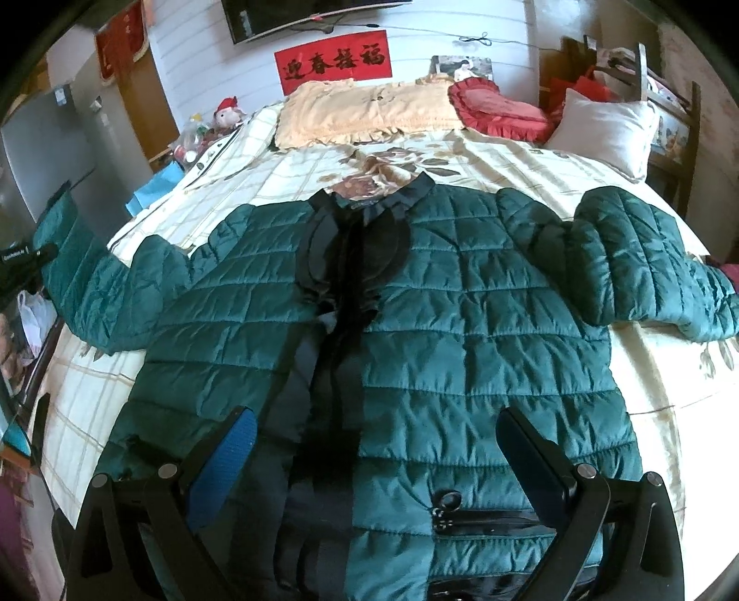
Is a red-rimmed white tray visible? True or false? False
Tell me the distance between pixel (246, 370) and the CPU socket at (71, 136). I can't tell, because I don't see any CPU socket.
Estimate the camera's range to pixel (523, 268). 22.6cm
